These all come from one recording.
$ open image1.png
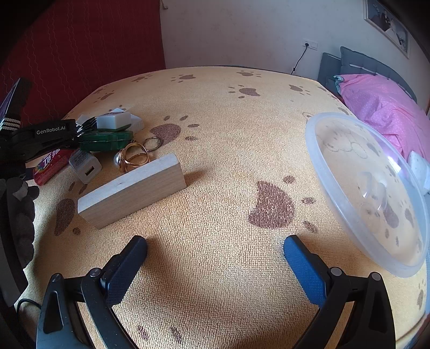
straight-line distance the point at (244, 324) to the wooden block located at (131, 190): 0.119 meters
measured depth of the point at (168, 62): 1.192 meters
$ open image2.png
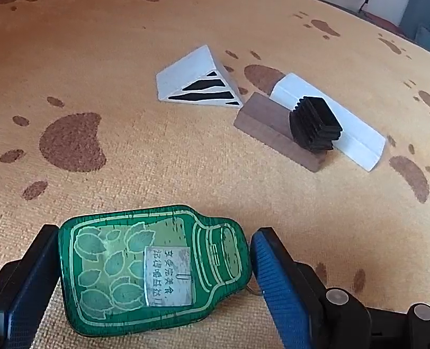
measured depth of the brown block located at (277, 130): 0.190 meters
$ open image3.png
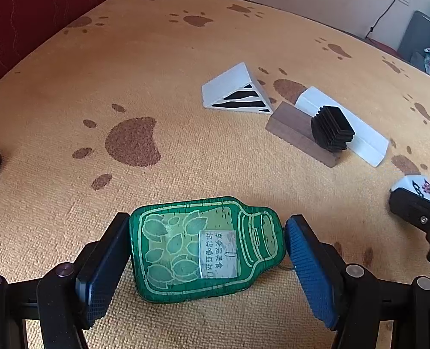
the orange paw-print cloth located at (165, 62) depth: 0.227 meters
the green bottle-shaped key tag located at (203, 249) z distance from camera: 0.103 meters
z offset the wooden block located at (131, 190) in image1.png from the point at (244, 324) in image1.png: 0.032 meters
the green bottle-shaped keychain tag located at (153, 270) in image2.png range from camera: 0.100 meters
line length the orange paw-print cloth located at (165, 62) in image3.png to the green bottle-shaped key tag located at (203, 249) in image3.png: 0.187 meters
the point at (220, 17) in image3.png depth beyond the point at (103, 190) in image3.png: 0.190 meters
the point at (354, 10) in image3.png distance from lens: 1.255 meters
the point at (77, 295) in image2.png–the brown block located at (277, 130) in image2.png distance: 0.142 meters
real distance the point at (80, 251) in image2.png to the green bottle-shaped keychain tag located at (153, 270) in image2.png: 0.024 meters
